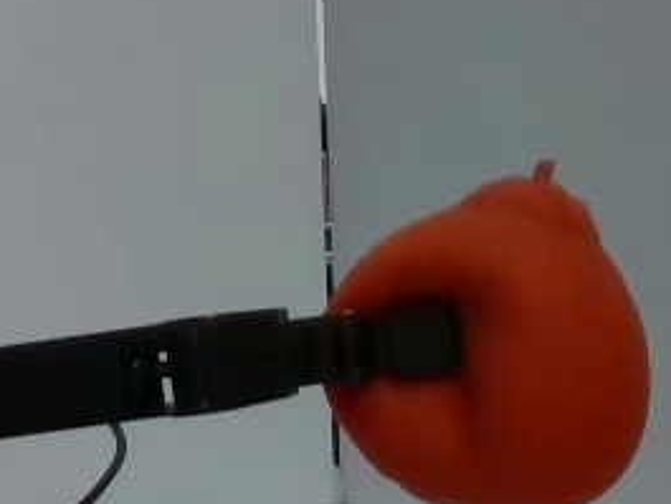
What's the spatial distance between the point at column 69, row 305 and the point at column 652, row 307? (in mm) The estimated distance from the point at column 652, row 307 to the point at column 69, row 305 is 352mm.
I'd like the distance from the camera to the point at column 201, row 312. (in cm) The range from the camera to the point at column 201, row 312 is 94.2cm.
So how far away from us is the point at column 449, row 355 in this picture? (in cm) From where the picture was taken, the point at column 449, row 355 is about 40.6cm away.
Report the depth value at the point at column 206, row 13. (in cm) The point at column 206, row 13 lies at roughly 93.4cm from the camera.
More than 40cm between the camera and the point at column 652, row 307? yes
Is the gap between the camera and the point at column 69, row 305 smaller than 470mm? no
